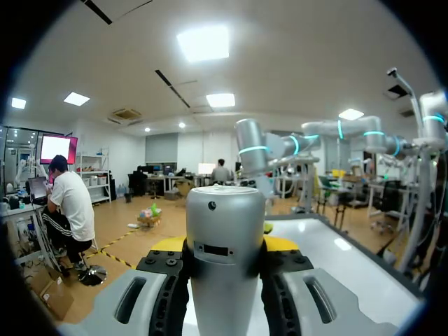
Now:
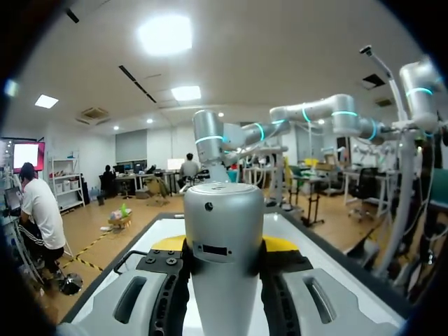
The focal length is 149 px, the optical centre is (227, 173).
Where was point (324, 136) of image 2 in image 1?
[351, 147]
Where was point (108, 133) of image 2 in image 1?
[139, 134]
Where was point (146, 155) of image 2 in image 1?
[176, 157]
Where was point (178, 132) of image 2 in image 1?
[210, 138]
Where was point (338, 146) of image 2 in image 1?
[364, 158]
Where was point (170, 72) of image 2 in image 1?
[206, 79]
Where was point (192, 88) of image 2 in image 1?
[227, 96]
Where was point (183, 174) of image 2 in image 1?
[214, 179]
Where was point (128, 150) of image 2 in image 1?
[158, 151]
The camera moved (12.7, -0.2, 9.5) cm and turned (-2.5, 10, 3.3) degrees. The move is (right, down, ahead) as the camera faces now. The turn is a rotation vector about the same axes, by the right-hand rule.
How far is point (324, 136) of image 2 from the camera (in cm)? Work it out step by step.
In image 1: (351, 147)
Lens distortion: too large to triangulate
Depth by eye ≈ 431.9 cm
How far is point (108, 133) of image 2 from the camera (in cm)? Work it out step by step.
In image 1: (139, 134)
Lens distortion: too large to triangulate
Depth by eye ≈ 443.9 cm
